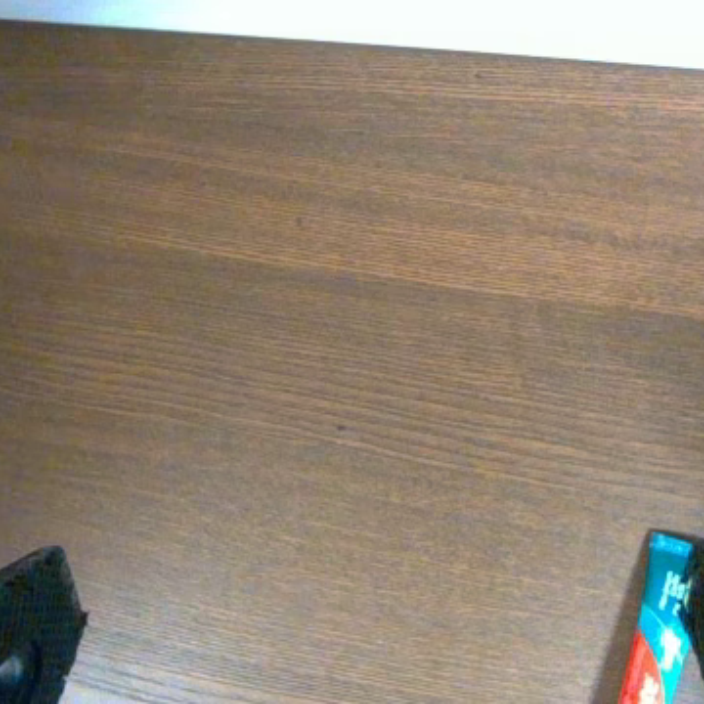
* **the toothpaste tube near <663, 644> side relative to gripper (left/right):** right
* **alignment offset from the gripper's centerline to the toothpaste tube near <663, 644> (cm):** right 14.1 and down 20.3
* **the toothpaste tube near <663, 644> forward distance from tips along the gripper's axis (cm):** 15.4
